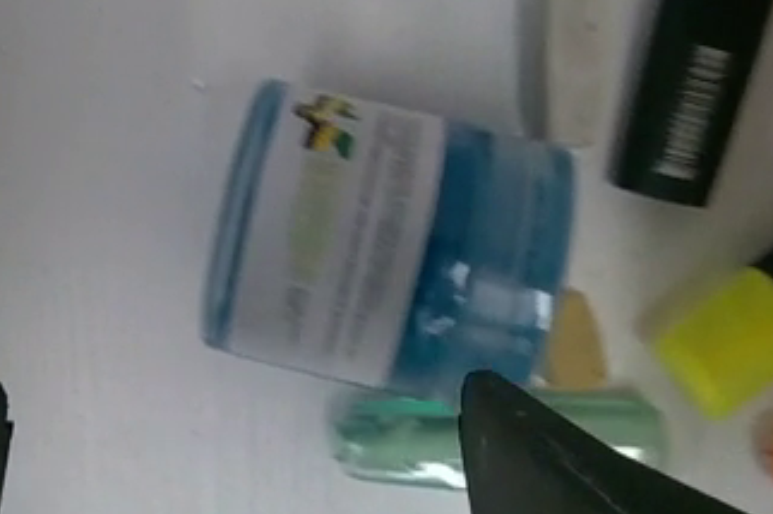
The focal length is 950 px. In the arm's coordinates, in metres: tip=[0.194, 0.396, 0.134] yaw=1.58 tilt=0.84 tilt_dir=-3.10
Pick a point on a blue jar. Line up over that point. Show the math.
Blue jar: at (392, 243)
Where the gripper would land: (253, 354)
Offset right in the image ≈ 0.029 m
Offset up in the image ≈ 0.023 m
Image right, in the arm's axes = (cos(yaw), sin(yaw)) = (cos(1.58), sin(1.58)) = (-0.009, 1.000)
Image up, in the arm's axes = (-sin(yaw), cos(yaw)) = (-1.000, -0.009)
Move = offset right * image right + offset up * image up = 0.029 * (-0.009, 1.000) + 0.023 * (-1.000, -0.009) = (-0.023, 0.029) m
Goal = tip + move = (0.194, 0.396) + (-0.023, 0.029) = (0.171, 0.425) m
Length of the move = sqrt((-0.023)^2 + 0.029^2) = 0.037 m
Lined up before the move (within 0.02 m)? 0.037 >= 0.02, so no
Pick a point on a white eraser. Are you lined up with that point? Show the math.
White eraser: at (579, 49)
Where the gripper would land: (253, 354)
Offset right in the image ≈ 0.078 m
Offset up in the image ≈ 0.068 m
Image right, in the arm's axes = (cos(yaw), sin(yaw)) = (cos(1.58), sin(1.58)) = (-0.009, 1.000)
Image up, in the arm's axes = (-sin(yaw), cos(yaw)) = (-1.000, -0.009)
Move = offset right * image right + offset up * image up = 0.078 * (-0.009, 1.000) + 0.068 * (-1.000, -0.009) = (-0.069, 0.077) m
Goal = tip + move = (0.194, 0.396) + (-0.069, 0.077) = (0.125, 0.473) m
Length of the move = sqrt((-0.069)^2 + 0.077^2) = 0.103 m
Lined up (within 0.02 m)? 0.103 >= 0.02, so no
